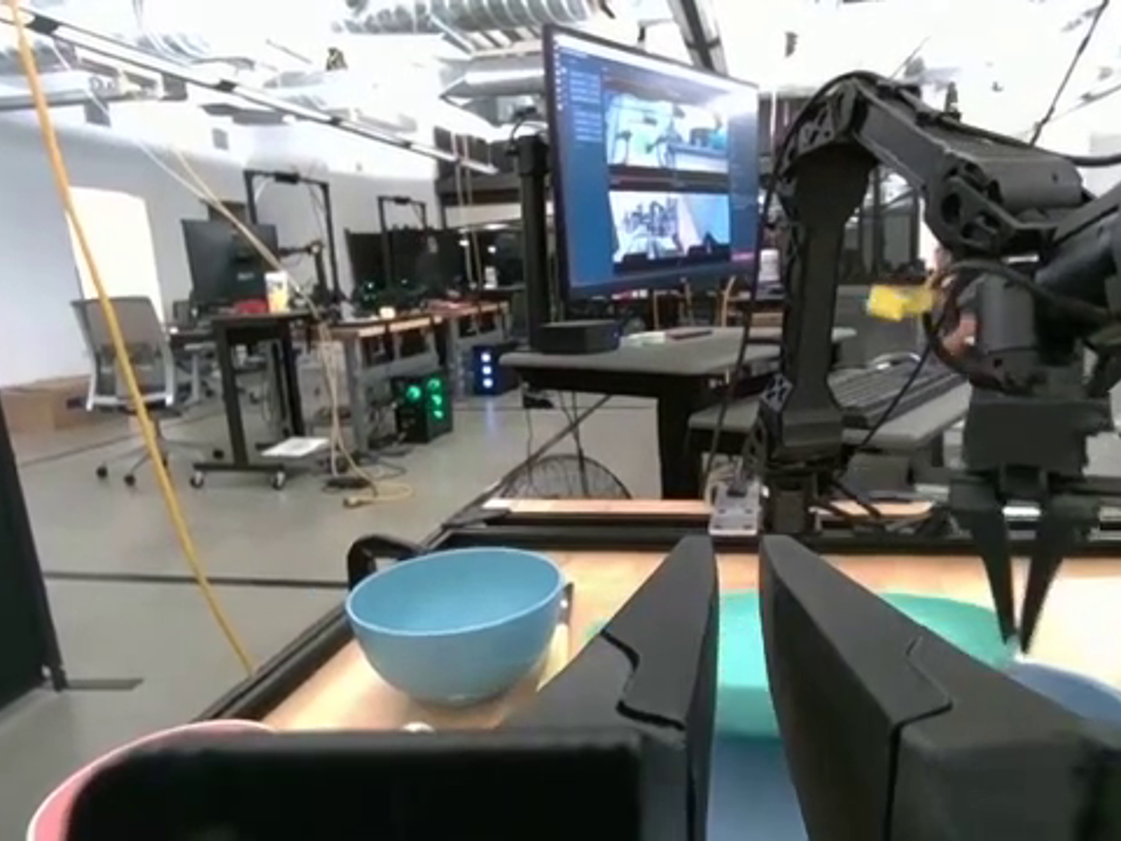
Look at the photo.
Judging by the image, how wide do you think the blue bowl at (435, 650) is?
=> 13.0 cm
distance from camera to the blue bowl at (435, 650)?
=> 47.9 cm
